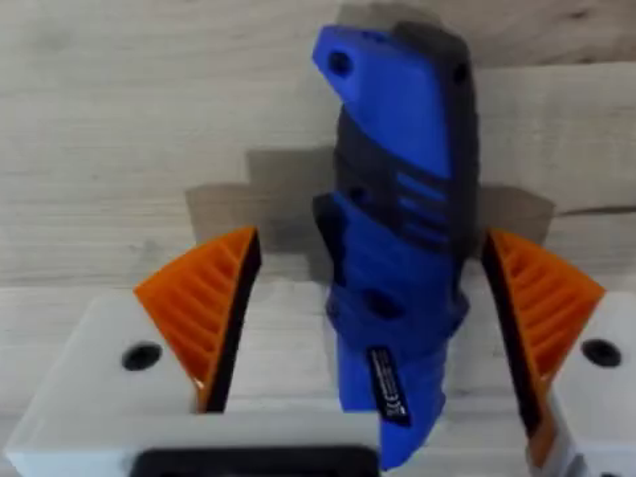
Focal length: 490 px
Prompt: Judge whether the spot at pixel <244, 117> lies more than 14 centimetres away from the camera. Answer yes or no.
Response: Yes

